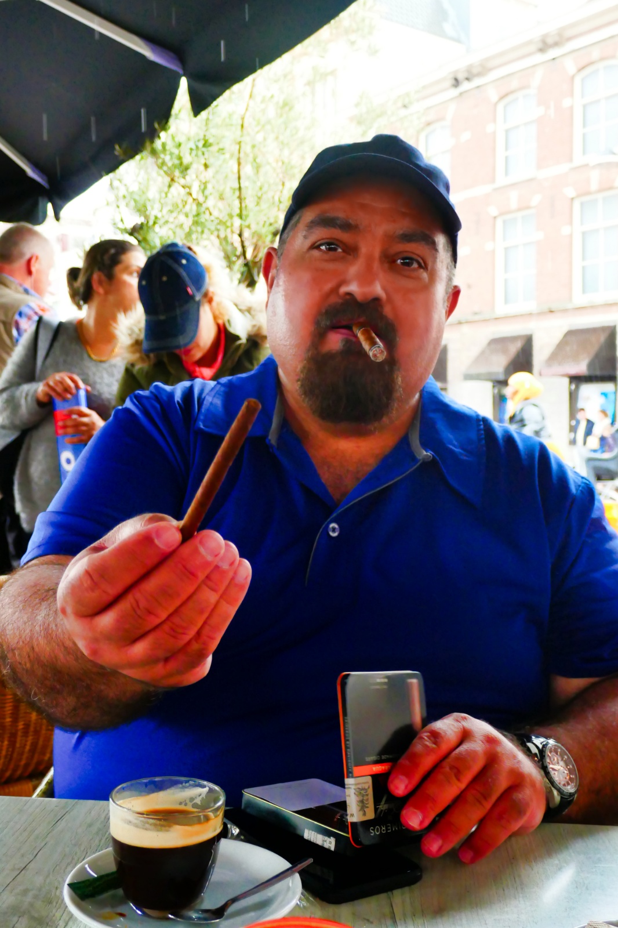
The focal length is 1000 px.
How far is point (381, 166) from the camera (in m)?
0.81
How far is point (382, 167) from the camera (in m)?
0.81
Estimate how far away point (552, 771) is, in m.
0.68
